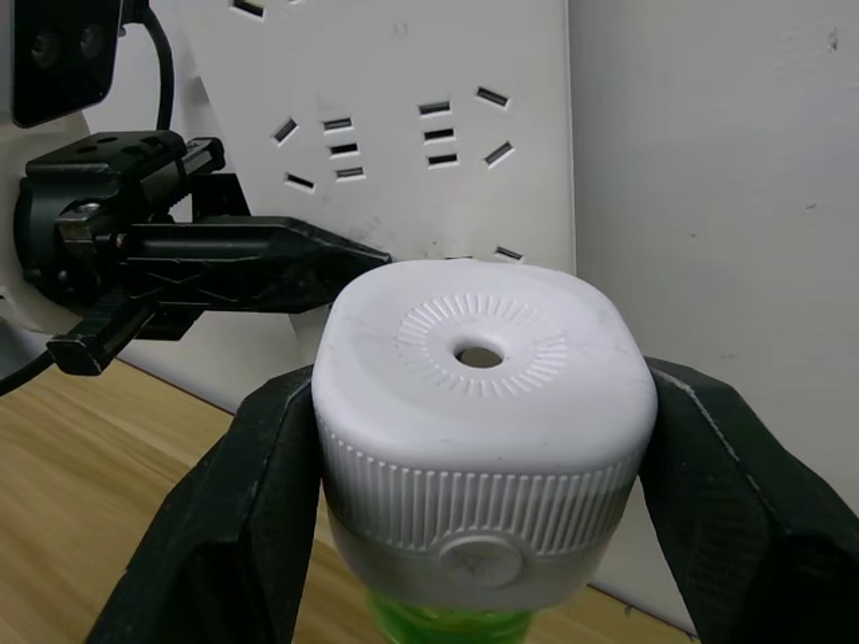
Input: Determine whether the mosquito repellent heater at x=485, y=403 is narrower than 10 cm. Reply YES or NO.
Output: YES
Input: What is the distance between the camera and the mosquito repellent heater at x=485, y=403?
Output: 8 cm
